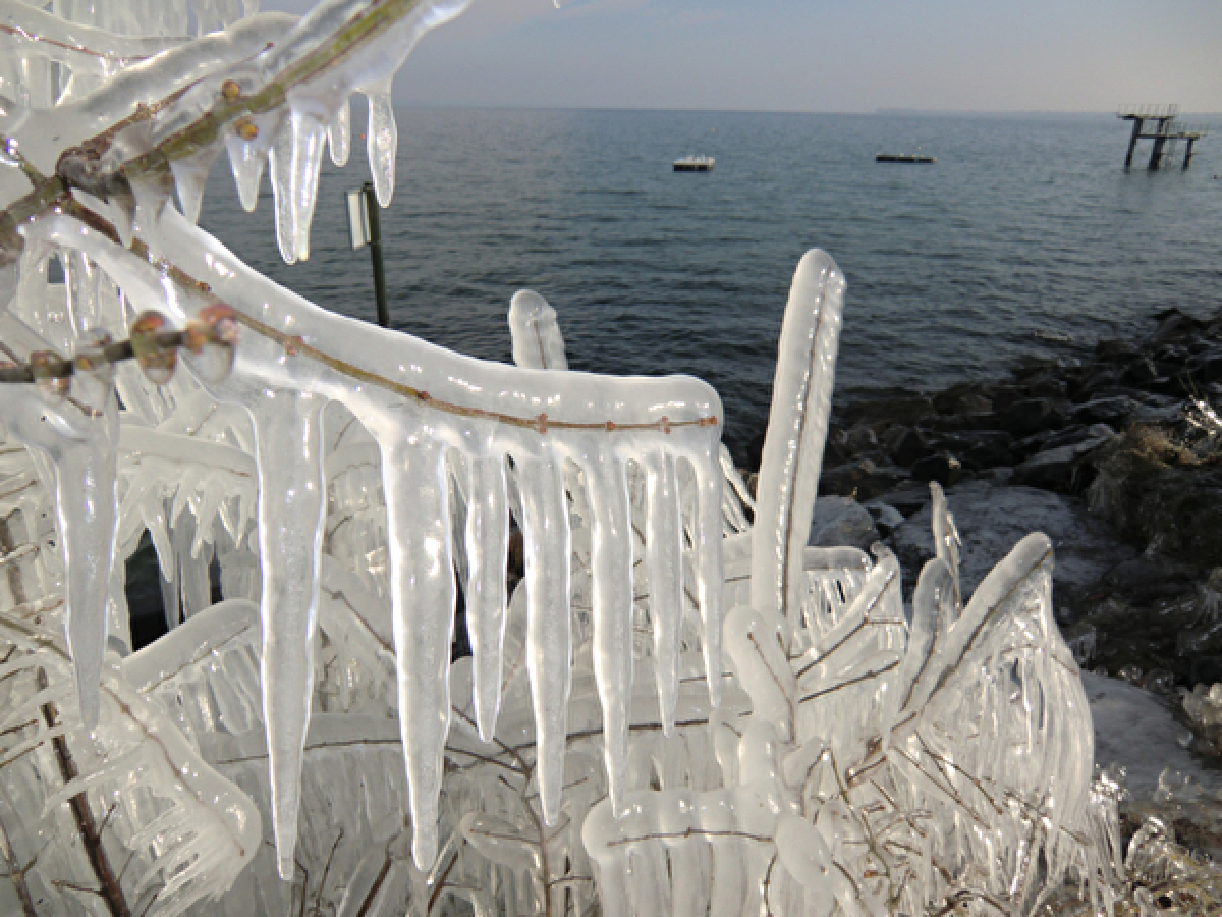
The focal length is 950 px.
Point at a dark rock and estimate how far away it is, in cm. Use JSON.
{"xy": [1009, 528], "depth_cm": 432.0}
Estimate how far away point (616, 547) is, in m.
1.046
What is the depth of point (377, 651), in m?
1.431
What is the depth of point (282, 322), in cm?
94.1
